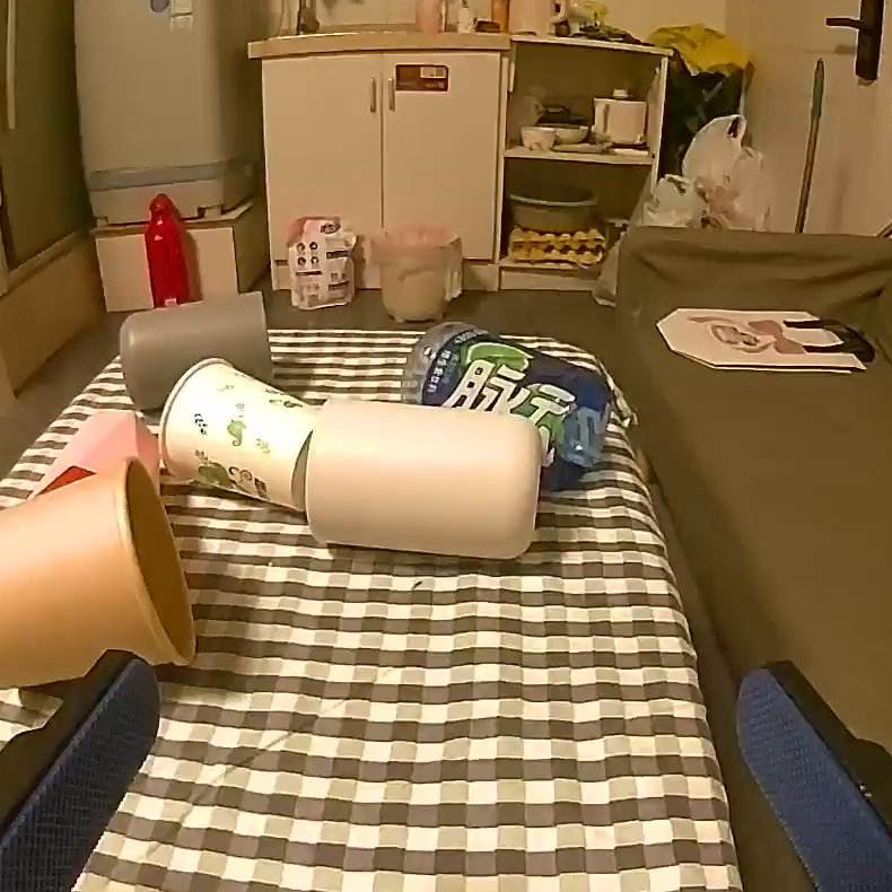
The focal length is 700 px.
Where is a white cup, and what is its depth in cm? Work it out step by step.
Position in the image: (235, 430)
Edges: (225, 489), (253, 379)
Apparent span = √((253 − 225)² + (489 − 379)²) = 114 px
True span ≈ 6.0 cm
Depth = focal length × true span ÷ apparent span = 700 × 6.0 ÷ 114 = 36.8 cm
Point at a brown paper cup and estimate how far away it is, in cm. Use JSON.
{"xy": [66, 578], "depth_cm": 21.9}
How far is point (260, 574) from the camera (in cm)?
32.2
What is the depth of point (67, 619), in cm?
22.0
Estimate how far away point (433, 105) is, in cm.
181.2
